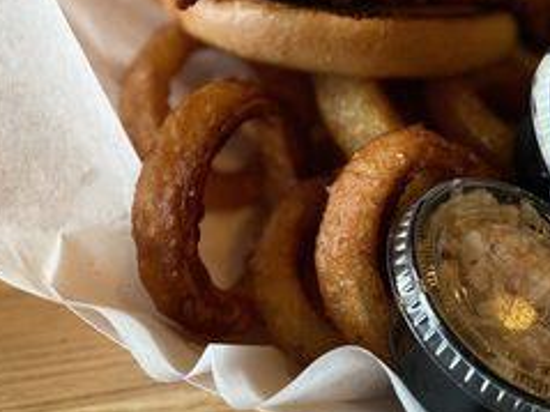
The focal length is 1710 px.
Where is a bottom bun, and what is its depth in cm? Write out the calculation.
Pixel: (348, 37)
Opposite edges: (180, 24), (512, 49)
Apparent size = √((512 − 180)² + (49 − 24)²) = 333 px
True size ≈ 9.9 cm
Depth = focal length × true size / apparent size = 1710 × 9.9 / 333 = 50.8 cm
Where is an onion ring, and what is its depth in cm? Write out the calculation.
Pixel: (187, 203)
Opposite edges: (176, 323), (228, 79)
Apparent size = √((228 − 176)² + (323 − 79)²) = 249 px
True size ≈ 7.0 cm
Depth = focal length × true size / apparent size = 1710 × 7.0 / 249 = 48.1 cm
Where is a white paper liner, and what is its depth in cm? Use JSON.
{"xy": [83, 169], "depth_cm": 49.0}
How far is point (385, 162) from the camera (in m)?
0.476
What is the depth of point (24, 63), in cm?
49.0
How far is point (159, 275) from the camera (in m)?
0.473
